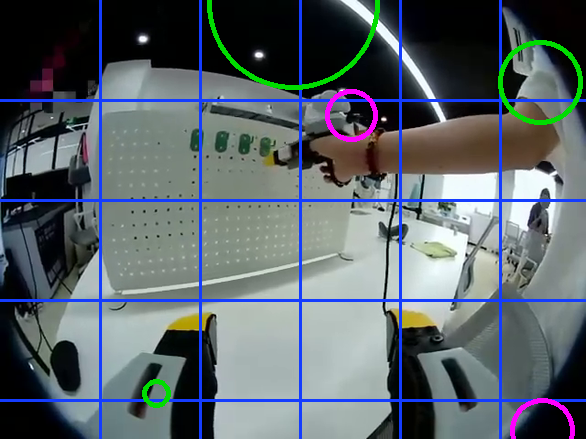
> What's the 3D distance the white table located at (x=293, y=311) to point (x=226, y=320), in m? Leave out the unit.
0.132
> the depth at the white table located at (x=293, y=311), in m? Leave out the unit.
0.358
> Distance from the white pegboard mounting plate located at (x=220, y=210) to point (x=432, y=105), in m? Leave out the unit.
3.507
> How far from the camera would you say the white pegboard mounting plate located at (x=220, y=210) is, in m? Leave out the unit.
0.383
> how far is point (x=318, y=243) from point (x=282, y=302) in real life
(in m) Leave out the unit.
0.255
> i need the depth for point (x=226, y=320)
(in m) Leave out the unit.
0.302
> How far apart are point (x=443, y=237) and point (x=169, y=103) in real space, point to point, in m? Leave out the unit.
3.349
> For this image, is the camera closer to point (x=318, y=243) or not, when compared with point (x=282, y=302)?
Nope
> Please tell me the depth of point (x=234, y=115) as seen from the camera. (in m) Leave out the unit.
2.143
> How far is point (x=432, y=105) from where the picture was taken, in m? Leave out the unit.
2.135
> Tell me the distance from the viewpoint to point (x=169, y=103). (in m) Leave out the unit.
1.801
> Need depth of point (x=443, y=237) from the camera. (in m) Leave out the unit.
1.104
